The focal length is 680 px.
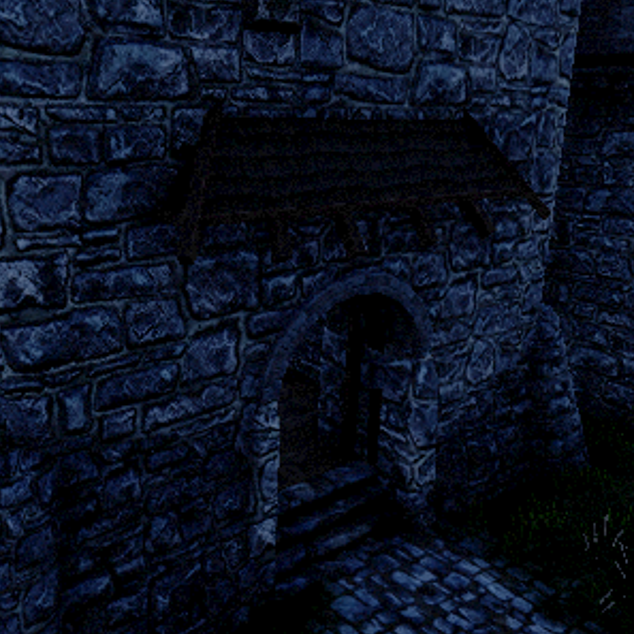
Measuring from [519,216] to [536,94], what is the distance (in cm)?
194

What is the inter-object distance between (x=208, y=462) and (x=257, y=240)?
283 cm

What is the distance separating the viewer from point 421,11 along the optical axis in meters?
9.16

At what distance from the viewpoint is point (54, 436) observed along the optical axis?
705 centimetres

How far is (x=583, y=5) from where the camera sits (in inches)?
603

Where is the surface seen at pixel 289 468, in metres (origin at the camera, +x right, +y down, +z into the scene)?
(-0.53, 2.58, 11.83)

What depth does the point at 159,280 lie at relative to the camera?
24.5 feet

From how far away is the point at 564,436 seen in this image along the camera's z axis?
44.5ft

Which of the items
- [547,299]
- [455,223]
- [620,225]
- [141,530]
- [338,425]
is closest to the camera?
[141,530]

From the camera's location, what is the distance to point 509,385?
12.9 m

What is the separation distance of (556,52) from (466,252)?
356cm

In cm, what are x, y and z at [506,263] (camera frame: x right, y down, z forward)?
(309, -91, 1193)

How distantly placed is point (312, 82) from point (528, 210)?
5.25m

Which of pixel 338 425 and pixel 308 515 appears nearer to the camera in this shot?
pixel 308 515

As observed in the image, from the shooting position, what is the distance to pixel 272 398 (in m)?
8.96

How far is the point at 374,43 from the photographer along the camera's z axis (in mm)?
8750

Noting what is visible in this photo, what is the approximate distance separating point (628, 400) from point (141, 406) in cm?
1286

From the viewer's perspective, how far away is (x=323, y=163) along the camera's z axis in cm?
819

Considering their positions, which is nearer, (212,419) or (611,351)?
(212,419)

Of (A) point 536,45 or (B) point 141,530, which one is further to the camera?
(A) point 536,45

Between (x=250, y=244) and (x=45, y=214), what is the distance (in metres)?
2.59

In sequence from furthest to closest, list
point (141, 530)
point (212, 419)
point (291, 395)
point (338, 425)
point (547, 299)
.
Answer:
point (547, 299) → point (291, 395) → point (338, 425) → point (212, 419) → point (141, 530)

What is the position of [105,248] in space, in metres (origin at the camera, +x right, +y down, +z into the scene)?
(-2.23, -0.72, 6.92)
